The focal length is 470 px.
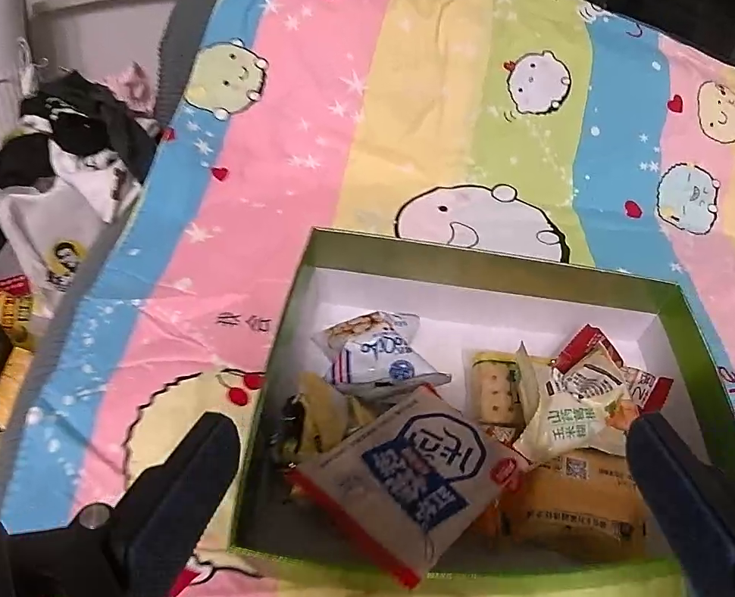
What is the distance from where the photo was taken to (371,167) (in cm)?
44.9

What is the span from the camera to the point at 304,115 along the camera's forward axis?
43.6cm

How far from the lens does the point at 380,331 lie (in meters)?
0.264

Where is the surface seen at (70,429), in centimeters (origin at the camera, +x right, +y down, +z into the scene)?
(-18.7, 8.0, 23.7)

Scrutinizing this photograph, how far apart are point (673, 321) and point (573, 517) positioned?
0.176 meters

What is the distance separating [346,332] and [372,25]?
0.336 m

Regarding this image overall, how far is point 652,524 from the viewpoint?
0.224 meters

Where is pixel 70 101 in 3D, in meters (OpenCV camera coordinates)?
(-0.323, -0.199, 0.384)

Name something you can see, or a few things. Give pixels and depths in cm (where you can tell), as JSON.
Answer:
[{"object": "striped cartoon blanket", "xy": [438, 93], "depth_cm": 43.6}, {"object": "green box", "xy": [702, 335]}]

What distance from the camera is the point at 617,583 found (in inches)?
8.04

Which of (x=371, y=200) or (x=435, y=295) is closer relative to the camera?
(x=435, y=295)

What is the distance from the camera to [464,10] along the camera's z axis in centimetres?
42.5

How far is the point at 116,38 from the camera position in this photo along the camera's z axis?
835mm

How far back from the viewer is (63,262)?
1.478ft

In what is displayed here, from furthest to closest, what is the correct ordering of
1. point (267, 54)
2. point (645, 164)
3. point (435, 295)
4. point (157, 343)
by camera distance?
1. point (645, 164)
2. point (267, 54)
3. point (435, 295)
4. point (157, 343)

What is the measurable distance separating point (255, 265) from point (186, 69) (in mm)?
248

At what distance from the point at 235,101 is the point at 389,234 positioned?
21.2 centimetres

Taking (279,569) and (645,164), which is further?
(645,164)
